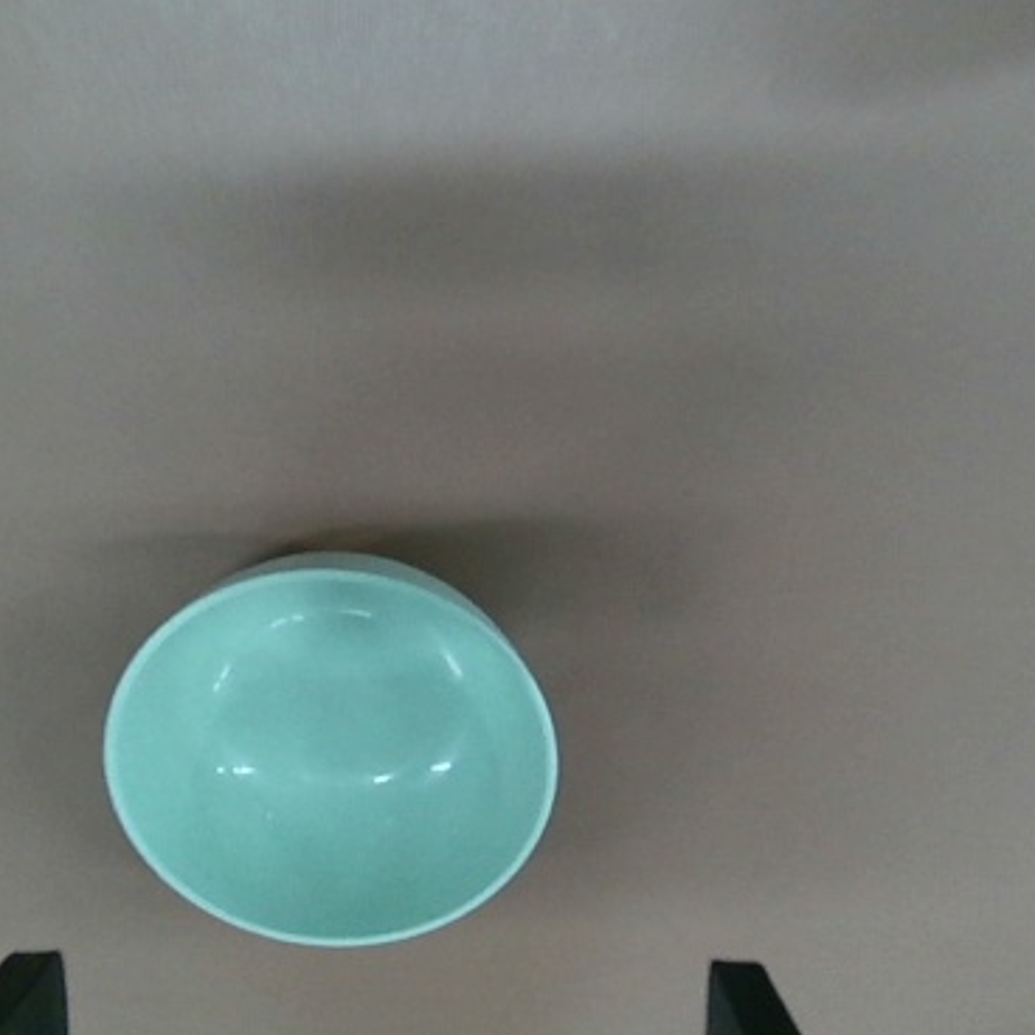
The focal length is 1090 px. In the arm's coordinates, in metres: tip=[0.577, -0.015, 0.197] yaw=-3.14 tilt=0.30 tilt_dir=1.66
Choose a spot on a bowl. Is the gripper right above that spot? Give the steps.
Bowl: at (333, 738)
Going straight down, the gripper lands at: (408, 572)
Gap right in the picture ~ -0.028 m
Gap up in the picture ~ -0.077 m
Picture right, in the arm's axes = (cos(yaw), sin(yaw)) = (cos(-3.14), sin(-3.14)) = (-1.000, -0.002)
Picture up, in the arm's axes = (-sin(yaw), cos(yaw)) = (0.002, -1.000)
Move = gap right * picture right + gap up * picture up = -0.028 * (-1.000, -0.002) + (-0.077) * (0.002, -1.000) = (0.028, 0.077) m
New position = tip + move = (0.577, -0.015) + (0.028, 0.077) = (0.605, 0.062) m
Distance to move = sqrt(0.028**2 + 0.077**2) = 0.082 m
Lined up (within 0.02 m)? 0.082 >= 0.02, so no
